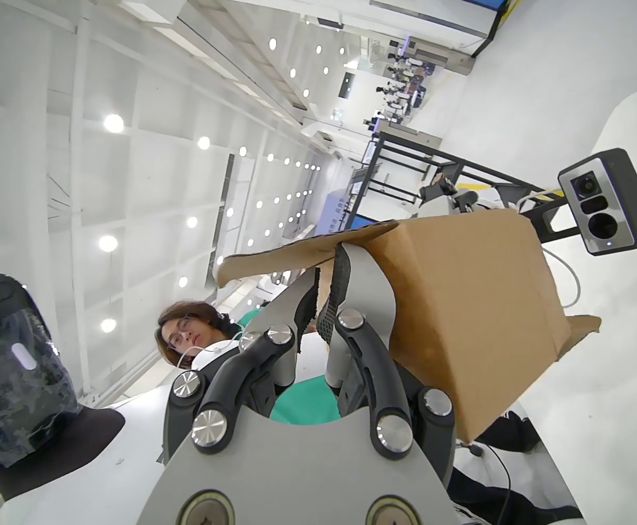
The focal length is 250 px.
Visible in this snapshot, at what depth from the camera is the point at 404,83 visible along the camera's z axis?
15.214ft

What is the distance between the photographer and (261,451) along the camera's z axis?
0.055m

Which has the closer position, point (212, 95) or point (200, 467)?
point (200, 467)

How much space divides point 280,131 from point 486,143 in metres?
4.432

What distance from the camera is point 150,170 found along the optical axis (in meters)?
3.414

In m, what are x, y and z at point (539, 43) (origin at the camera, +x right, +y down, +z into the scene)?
(1.823, -1.803, 1.867)

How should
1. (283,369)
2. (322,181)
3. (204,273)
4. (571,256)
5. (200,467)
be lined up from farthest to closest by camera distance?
(322,181) > (204,273) > (571,256) > (283,369) > (200,467)

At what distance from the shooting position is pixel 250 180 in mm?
5204

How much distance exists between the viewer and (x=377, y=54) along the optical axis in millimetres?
4579

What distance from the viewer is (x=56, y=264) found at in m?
2.710

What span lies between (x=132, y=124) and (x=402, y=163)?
369.9 cm

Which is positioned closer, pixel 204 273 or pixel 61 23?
pixel 61 23

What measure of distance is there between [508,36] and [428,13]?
1002 mm

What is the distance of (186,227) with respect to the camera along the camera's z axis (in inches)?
165.59

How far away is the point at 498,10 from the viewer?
2655mm

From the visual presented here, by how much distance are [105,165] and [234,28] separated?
2.844 m

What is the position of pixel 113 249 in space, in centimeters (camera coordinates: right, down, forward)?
(-275.2, -16.2, 326.5)

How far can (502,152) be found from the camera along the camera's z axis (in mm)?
2015

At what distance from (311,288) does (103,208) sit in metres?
4.044

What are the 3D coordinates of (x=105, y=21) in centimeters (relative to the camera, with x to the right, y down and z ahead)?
(-245.9, -279.4, 255.3)

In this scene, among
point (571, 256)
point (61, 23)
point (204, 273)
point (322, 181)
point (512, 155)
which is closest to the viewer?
point (571, 256)

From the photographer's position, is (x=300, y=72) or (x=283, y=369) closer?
(x=283, y=369)

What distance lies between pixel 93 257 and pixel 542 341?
13.759 feet
